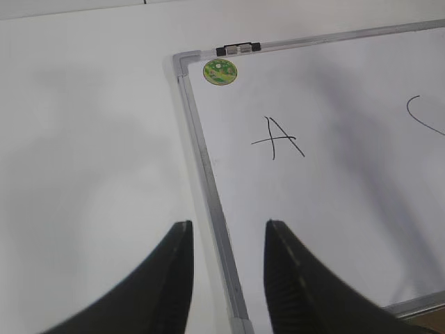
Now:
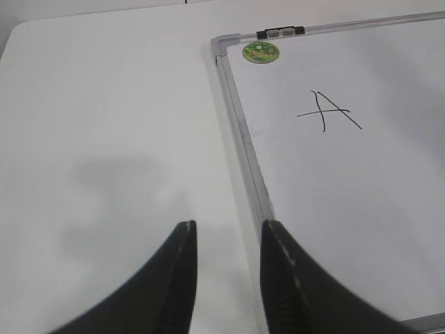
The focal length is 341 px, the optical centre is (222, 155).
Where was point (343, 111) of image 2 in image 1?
[290, 138]
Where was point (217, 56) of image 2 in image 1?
[179, 77]
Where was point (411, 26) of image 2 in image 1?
[356, 44]
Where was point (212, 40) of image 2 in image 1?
[173, 56]
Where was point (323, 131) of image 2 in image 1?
[273, 159]
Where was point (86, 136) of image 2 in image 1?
[59, 166]
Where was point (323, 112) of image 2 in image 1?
[274, 139]
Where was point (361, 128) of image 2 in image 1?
[304, 155]
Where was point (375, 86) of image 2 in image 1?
[319, 111]
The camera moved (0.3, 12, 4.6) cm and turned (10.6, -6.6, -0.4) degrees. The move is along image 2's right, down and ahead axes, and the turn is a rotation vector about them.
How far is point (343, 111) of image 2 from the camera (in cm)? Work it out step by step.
In image 1: (290, 138)
Lens distortion: small
Without the rotation = (290, 138) rotated by (-10.6, 6.6, 0.4) degrees = (333, 203)
Shift in y = 203 - 111 = 92 px
Pixels from centre = 203 - 155 = 48 px
Depth = (focal length · move down - pixels from centre · move ahead) / shift = (341 · 12 - 48 · 4.6) / 92 = (4092 - 220.8) / 92 = 3871.2 / 92 = 42.1 cm
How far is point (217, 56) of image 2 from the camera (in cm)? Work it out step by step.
In image 1: (179, 77)
Lens distortion: small
Without the rotation = (179, 77) rotated by (-10.6, 6.6, 0.4) degrees = (219, 142)
Shift in y = 142 - 56 = 86 px
Pixels from centre = 142 - 155 = -13 px
Depth = (focal length · move down - pixels from centre · move ahead) / shift = (341 · 12 - (-13) · 4.6) / 86 = (4092 - (-59.8)) / 86 = 4151.8 / 86 = 48.3 cm
